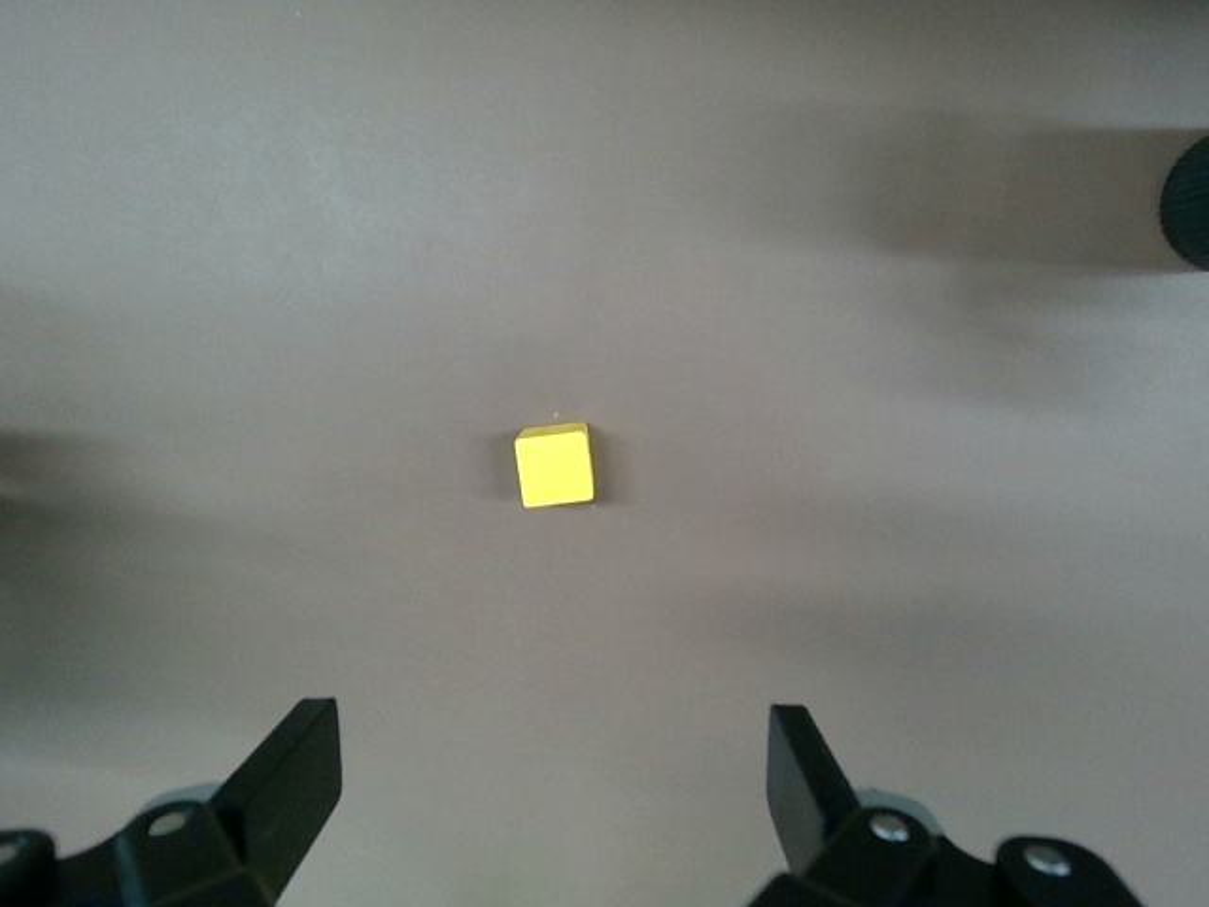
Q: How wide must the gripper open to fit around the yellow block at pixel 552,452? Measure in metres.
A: 0.051 m wide.
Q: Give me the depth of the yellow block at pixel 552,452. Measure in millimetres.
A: About 505 mm from the camera.
